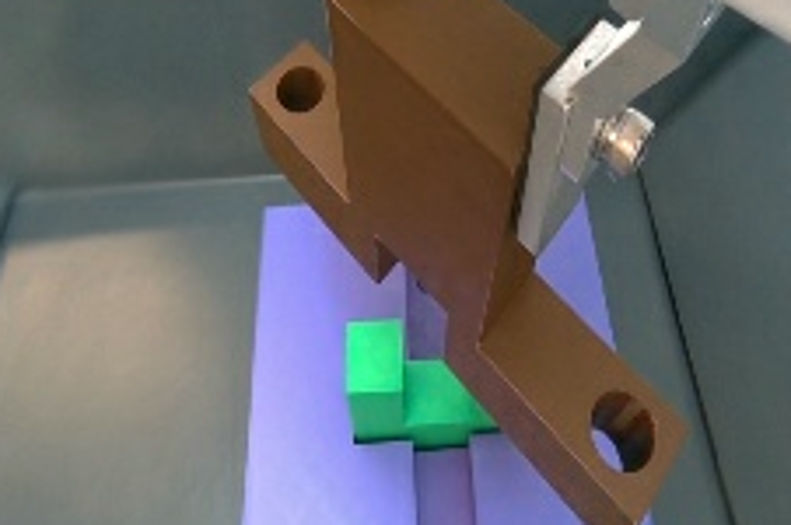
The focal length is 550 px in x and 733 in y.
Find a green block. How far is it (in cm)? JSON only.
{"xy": [376, 351], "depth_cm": 28.9}
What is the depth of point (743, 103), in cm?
40.5
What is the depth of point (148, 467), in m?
0.367
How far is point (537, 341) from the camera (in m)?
0.179
